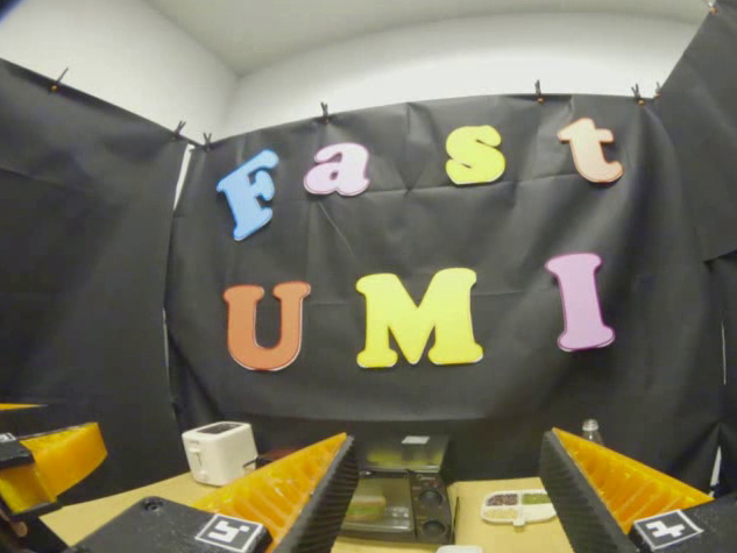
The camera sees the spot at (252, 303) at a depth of 113 cm.
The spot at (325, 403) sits 104 cm from the camera.
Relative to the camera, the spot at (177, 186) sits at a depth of 119 cm.
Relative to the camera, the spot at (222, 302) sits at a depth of 115 cm.
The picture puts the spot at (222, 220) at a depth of 120 cm.
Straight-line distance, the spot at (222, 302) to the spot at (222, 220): 31 cm.
